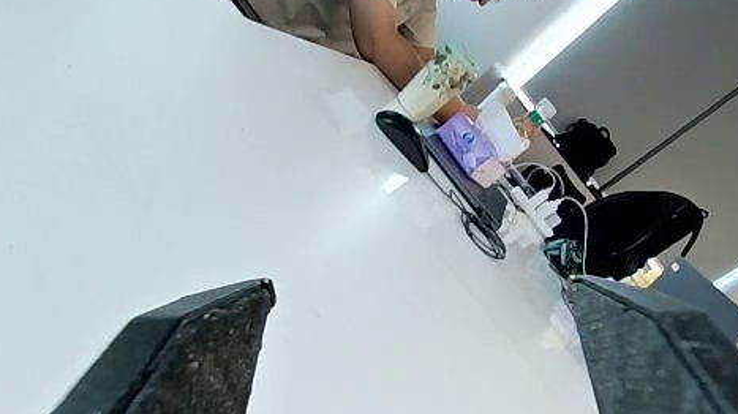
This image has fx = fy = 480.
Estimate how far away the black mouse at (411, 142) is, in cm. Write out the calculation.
Physical size ≈ 10.0 cm
Opposite edges: (382, 111), (428, 161)
Size in the image = √((428 - 382)² + (161 - 111)²) = 68 px
Distance = focal length · physical size / size in the image = 480 · 10.0 / 68 = 70.6 cm
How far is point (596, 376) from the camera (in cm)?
9.0
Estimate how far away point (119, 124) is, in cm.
26.1
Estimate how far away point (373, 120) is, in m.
0.730
